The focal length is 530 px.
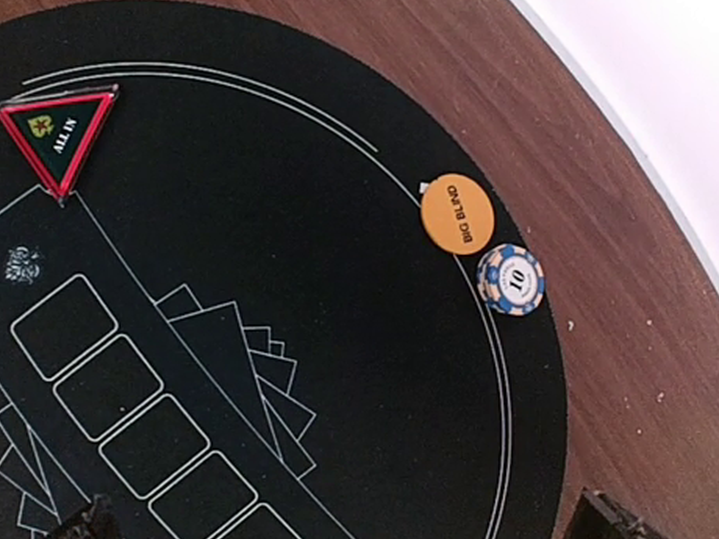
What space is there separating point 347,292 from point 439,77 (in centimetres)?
15.8

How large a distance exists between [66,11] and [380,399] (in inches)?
11.00

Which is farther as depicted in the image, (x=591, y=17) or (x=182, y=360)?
(x=591, y=17)

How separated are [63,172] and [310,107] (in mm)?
139

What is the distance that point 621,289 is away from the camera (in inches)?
14.00

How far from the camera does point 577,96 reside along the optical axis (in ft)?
1.235

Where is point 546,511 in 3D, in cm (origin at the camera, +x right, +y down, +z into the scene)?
(11.9, 15.4, 30.0)

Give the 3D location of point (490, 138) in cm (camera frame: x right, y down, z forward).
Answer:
(8.6, -8.5, 33.3)

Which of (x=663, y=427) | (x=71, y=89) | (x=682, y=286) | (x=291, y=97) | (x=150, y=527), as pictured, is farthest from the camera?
(x=682, y=286)

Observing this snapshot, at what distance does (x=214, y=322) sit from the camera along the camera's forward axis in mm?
249

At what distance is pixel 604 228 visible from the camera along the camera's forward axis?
1.179ft

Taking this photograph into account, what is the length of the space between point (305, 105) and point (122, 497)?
227 mm

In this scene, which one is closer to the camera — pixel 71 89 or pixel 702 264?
pixel 71 89

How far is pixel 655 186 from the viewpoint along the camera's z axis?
401 mm

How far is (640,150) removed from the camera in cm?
40.3

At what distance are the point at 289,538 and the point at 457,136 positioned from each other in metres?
0.252

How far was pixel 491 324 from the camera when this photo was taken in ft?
1.005

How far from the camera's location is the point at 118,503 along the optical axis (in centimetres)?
21.6

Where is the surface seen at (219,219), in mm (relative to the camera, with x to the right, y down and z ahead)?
(-70, -25, 259)

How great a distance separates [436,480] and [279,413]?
0.097 metres

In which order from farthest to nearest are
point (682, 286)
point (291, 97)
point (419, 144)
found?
point (682, 286), point (419, 144), point (291, 97)

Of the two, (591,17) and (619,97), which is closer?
(591,17)

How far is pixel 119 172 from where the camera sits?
0.800 feet
